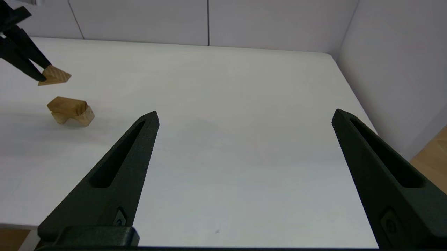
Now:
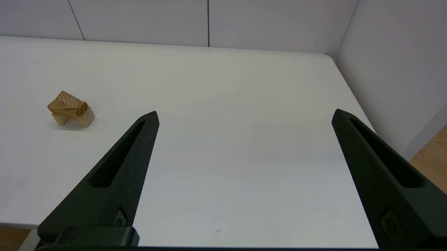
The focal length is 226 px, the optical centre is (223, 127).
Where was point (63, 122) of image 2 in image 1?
[63, 122]
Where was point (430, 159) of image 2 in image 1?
[431, 159]
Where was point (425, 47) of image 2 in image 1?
[427, 46]
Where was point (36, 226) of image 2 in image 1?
[35, 227]
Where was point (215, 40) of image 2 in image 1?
[215, 39]
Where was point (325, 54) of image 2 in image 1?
[326, 53]
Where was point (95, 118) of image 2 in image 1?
[94, 117]
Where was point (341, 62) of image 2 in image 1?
[342, 61]
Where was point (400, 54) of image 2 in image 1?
[401, 53]
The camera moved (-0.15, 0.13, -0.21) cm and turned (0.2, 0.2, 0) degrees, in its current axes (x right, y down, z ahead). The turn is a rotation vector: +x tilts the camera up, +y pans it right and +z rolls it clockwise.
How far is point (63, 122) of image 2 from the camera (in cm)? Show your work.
Same point in image 1: (63, 122)
Lens distortion: small
Without the rotation = (63, 122) rotated by (-0.2, -0.2, 0) degrees = (62, 123)
Parallax in x = 62 - 63 = -1 px, too small to triangulate
Depth ≈ 43.2 cm
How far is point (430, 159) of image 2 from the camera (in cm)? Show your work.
Same point in image 1: (431, 159)
Lens distortion: small
Without the rotation = (431, 159) rotated by (-0.2, -0.2, 0) degrees = (430, 160)
Parallax in y = 160 - 159 = 1 px, too small to triangulate
Depth ≈ 45.5 cm
